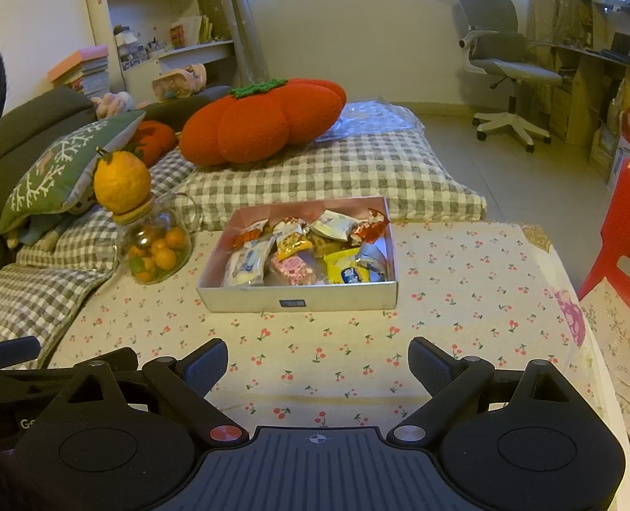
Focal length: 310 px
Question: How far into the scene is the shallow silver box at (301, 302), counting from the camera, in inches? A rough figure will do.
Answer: ~15 in.

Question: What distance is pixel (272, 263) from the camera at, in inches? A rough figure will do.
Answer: ~17 in.

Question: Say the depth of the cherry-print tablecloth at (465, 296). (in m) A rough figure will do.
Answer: ~0.37 m.

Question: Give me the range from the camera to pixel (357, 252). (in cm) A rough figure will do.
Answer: ~40 cm.

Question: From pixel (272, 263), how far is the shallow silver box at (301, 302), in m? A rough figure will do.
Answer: ~0.09 m.

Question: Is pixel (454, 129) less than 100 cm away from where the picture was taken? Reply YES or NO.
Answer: NO.

